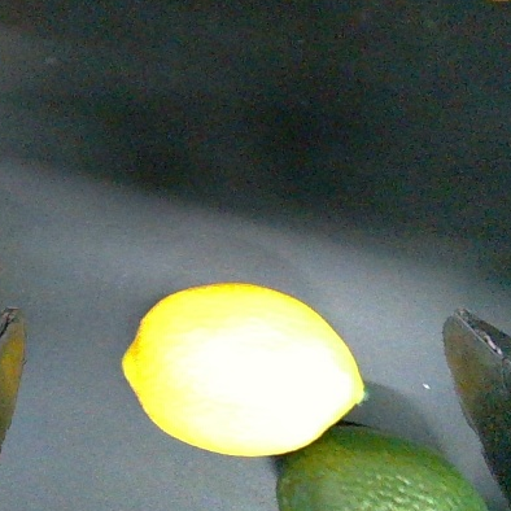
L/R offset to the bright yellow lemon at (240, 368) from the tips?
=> Right by 1.1 centimeters.
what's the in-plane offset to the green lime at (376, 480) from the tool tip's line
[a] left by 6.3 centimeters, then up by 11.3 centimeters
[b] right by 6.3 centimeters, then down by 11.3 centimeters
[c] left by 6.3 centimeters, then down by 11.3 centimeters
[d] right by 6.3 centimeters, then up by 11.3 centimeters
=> b
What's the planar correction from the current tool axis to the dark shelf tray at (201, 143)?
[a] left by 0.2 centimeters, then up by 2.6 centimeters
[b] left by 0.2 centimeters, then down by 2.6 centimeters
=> b
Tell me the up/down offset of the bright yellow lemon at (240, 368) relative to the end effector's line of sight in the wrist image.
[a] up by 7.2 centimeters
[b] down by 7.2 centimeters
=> b
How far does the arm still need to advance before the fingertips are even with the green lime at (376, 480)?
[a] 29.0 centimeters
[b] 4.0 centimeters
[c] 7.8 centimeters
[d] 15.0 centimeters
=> b
